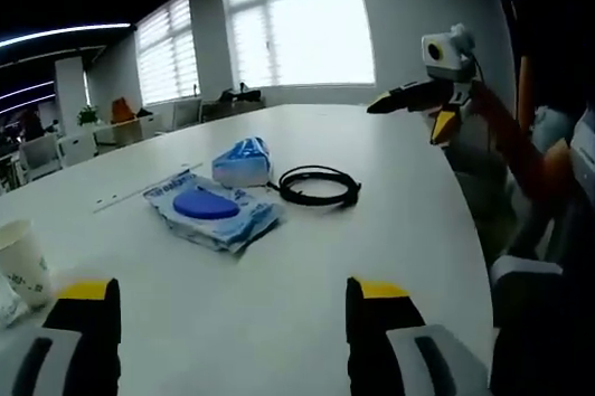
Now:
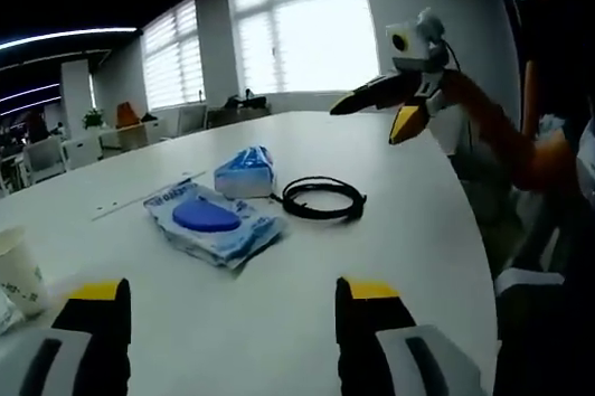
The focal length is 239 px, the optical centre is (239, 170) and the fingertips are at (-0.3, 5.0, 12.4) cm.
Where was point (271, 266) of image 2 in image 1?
[271, 251]
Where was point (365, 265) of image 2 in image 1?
[363, 251]
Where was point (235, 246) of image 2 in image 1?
[235, 232]
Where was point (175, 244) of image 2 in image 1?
[176, 231]
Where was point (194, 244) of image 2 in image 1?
[195, 231]
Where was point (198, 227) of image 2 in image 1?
[199, 215]
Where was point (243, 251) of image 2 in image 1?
[243, 236]
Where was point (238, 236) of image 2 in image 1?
[238, 223]
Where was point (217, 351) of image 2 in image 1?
[221, 333]
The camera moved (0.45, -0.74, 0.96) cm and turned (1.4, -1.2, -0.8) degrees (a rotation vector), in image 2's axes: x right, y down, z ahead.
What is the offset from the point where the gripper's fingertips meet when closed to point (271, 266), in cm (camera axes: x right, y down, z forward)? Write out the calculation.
Match in image 1: (271, 251)
Lens distortion: small
With the camera's turn undone = (271, 251) rotated by (-1.4, 1.2, 0.8) degrees = (275, 258)
Shift in y = 258 − 266 = -8 px, too small to triangulate
Estimated depth ≈ 23.7 cm
Right of the camera ≈ 3.4 cm
Down from the camera ≈ 10.2 cm
From the fingertips = (right, down, depth) − fingertips = (3.4, 10.2, 23.7) − (-0.3, 5.0, 12.4) = (3.7, 5.2, 11.3) cm
If I closed now, would that point be between the fingertips? no
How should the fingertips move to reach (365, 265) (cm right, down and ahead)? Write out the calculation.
Match in image 1: (363, 251)
Lens distortion: too large to triangulate
Estimated depth ≈ 21.1 cm
Right of the camera ≈ 13.3 cm
Down from the camera ≈ 10.0 cm
From the fingertips = (right, down, depth) − fingertips = (13.3, 10.0, 21.1) − (-0.3, 5.0, 12.4) = (13.6, 5.0, 8.7) cm
If I closed now, would that point be between the fingertips? no
